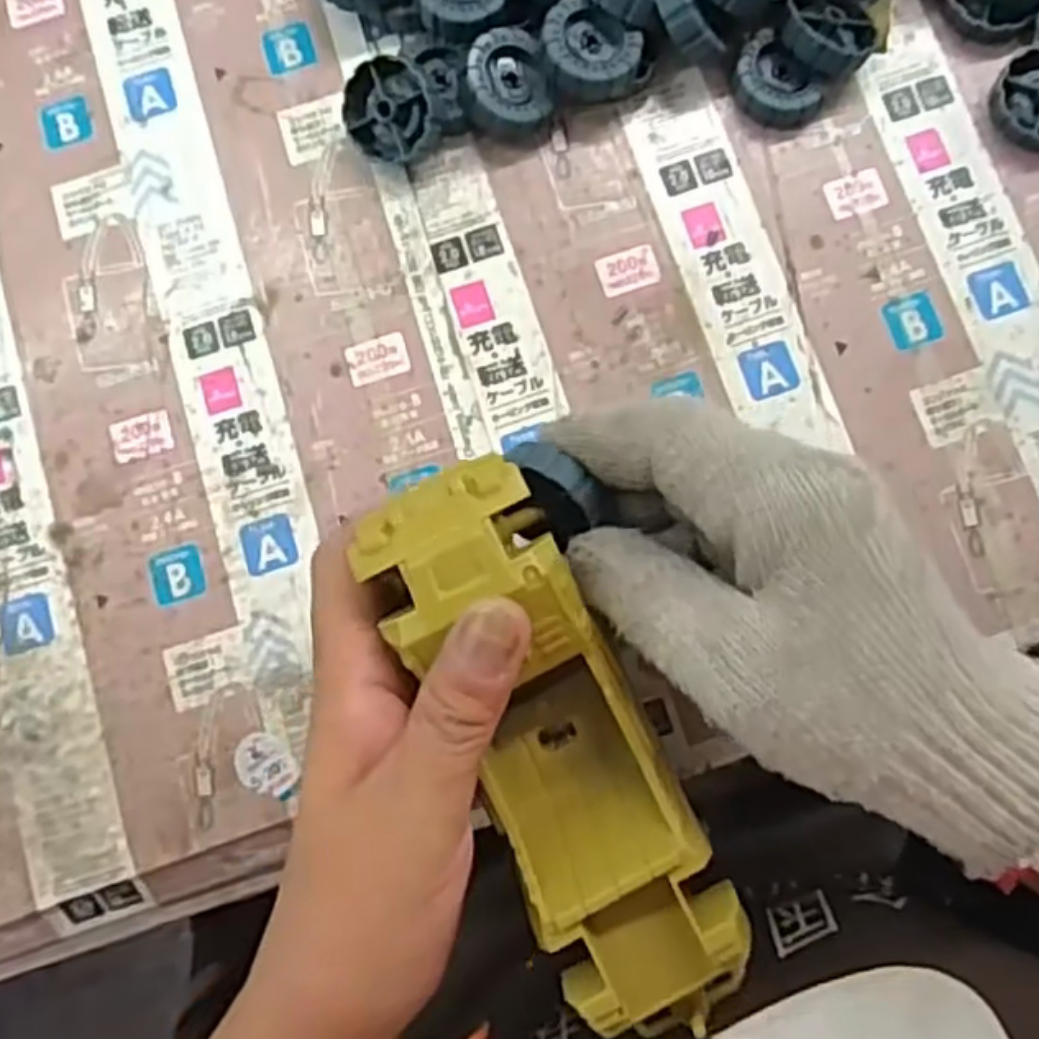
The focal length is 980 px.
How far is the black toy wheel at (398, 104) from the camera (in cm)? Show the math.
Edges: (391, 56), (391, 165)
Actual size ≈ 4.2 cm
Size in pixels = 165 - 56 = 109 px
Depth = focal length × actual size / size in pixels = 980 × 4.2 / 109 = 37.8 cm
